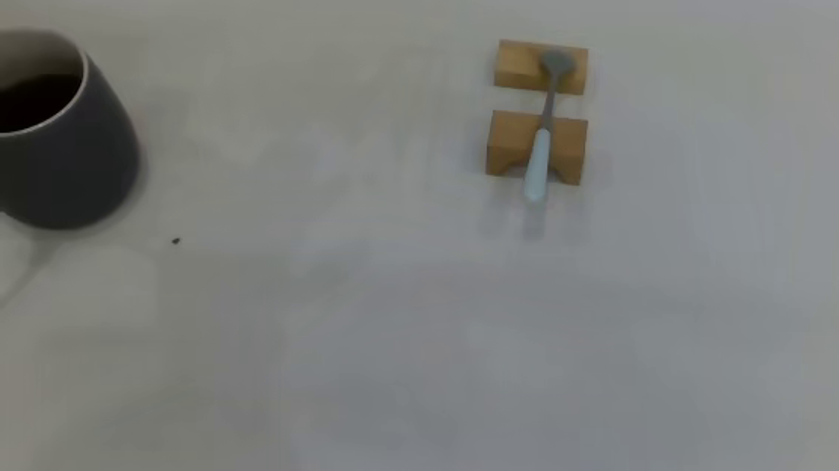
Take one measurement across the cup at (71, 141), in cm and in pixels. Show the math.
Physical span ≈ 10.5 cm
Opposite edges: (71, 41), (71, 228)
Apparent span = 228 - 41 = 187 px
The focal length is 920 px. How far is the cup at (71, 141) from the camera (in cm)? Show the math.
Distance = focal length · physical span / apparent span = 920 · 10.5 / 187 = 51.7 cm
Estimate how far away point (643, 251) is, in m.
0.562
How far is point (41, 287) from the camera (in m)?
0.535
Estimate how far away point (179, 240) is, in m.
0.553
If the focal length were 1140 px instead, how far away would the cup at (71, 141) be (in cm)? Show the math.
Distance = focal length · physical span / apparent span = 1140 · 10.5 / 187 = 64.0 cm
